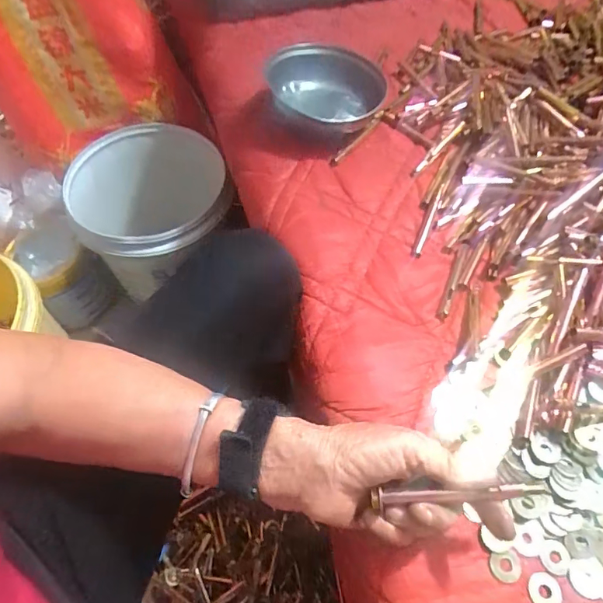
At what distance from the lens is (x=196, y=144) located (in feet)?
2.79

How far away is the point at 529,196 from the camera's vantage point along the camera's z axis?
463 millimetres

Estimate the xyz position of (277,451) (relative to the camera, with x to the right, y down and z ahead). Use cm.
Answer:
(-1.5, 9.5, 28.8)

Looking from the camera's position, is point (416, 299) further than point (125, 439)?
Yes

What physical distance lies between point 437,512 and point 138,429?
0.20 m

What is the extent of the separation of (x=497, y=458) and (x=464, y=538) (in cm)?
6.5

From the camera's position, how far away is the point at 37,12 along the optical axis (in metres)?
0.71

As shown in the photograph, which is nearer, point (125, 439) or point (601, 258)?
point (125, 439)

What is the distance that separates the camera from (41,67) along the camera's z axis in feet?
2.48

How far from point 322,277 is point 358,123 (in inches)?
7.66

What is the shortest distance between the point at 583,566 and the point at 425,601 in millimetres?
116

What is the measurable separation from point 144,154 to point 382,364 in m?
0.70

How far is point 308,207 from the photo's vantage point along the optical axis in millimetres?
486

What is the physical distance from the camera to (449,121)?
1.758 ft

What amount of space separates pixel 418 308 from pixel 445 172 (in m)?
0.18

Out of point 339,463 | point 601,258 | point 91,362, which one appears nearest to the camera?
point 339,463

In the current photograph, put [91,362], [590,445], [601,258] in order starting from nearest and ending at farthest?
[91,362] < [590,445] < [601,258]

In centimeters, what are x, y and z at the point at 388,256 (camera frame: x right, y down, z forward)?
(8.7, -4.5, 45.5)

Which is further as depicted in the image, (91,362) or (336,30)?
(336,30)

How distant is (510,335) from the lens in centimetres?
40.4

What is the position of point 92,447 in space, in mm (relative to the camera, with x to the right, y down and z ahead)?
(-140, 98, 302)

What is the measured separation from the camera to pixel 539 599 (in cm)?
30.5

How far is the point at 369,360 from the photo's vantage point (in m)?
0.39
